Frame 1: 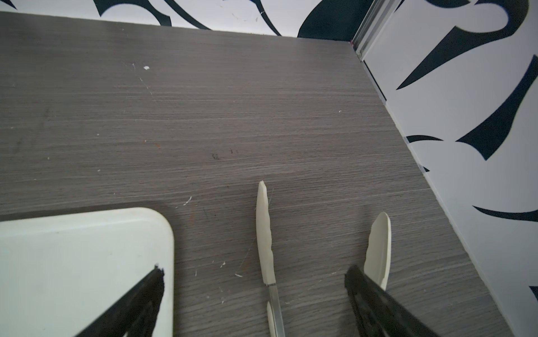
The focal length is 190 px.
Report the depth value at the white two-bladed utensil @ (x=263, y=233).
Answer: ~17.4 cm
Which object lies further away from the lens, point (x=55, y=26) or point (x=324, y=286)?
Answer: Point (x=55, y=26)
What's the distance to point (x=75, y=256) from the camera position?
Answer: ~16.6 cm
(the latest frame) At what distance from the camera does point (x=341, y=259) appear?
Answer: ~20.4 cm
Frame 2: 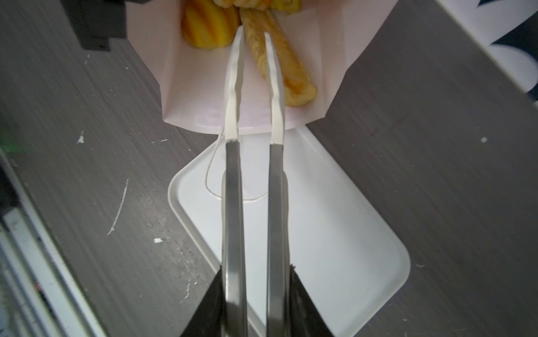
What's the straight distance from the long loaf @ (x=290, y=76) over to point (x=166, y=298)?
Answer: ~32.1 cm
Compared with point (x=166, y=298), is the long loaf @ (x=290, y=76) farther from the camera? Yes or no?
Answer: No
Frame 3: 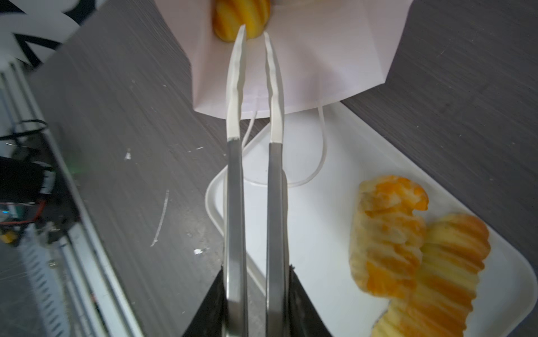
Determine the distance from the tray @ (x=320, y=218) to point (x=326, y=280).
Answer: ~6.5 cm
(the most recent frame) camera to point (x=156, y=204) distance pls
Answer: ~28.4 cm
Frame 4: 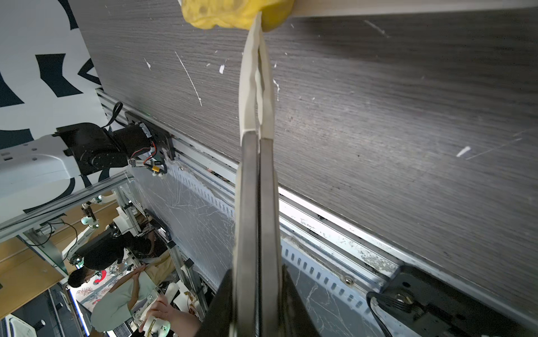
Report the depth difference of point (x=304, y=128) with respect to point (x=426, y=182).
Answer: ~4.6 cm
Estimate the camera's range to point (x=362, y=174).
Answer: ~17.4 cm
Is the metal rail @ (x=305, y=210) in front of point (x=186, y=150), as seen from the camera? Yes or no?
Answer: Yes
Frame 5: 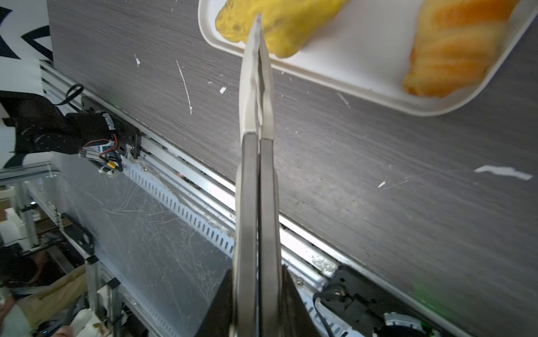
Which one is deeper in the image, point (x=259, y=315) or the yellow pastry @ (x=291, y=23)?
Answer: The yellow pastry @ (x=291, y=23)
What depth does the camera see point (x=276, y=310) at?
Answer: ~6.7 cm
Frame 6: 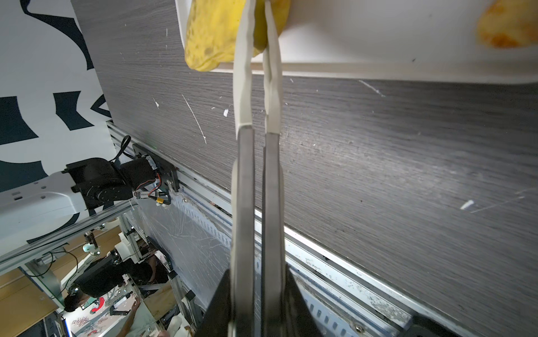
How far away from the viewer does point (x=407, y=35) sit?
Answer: ~11.3 cm
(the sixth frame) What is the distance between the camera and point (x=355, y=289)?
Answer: ~20.8 cm
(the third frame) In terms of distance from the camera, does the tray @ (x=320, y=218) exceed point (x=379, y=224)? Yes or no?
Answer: Yes
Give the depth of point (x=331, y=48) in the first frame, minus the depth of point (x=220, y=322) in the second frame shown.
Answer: 32.9 cm
